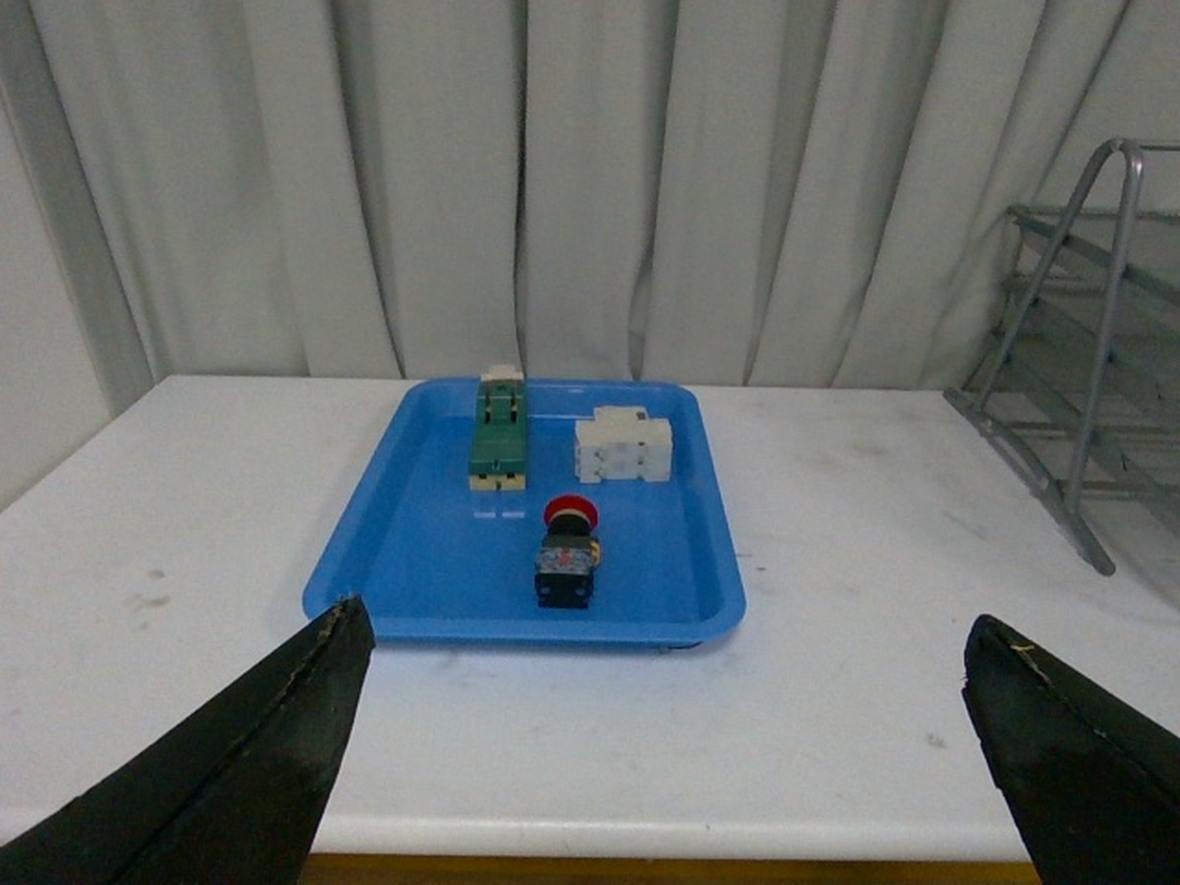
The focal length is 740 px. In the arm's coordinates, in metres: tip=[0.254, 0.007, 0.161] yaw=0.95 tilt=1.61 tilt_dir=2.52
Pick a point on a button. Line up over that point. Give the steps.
Button: at (568, 550)
Going straight down, the gripper lands: below the picture
Gap right in the picture ≈ -0.016 m
Gap up in the picture ≈ 0.306 m
Picture right, in the arm's axes = (cos(yaw), sin(yaw)) = (cos(0.95), sin(0.95)) = (0.582, 0.813)
Picture up, in the arm's axes = (-sin(yaw), cos(yaw)) = (-0.813, 0.582)
Move = gap right × picture right + gap up × picture up = -0.016 × (0.582, 0.813) + 0.306 × (-0.813, 0.582) = (-0.258, 0.165) m
Goal = tip + move = (0.254, 0.007) + (-0.258, 0.165) = (-0.004, 0.172) m
Distance to move = √((-0.258)² + 0.165²) = 0.306 m
Already lined up (within 0.02 m)? 0.306 ≥ 0.02, so no
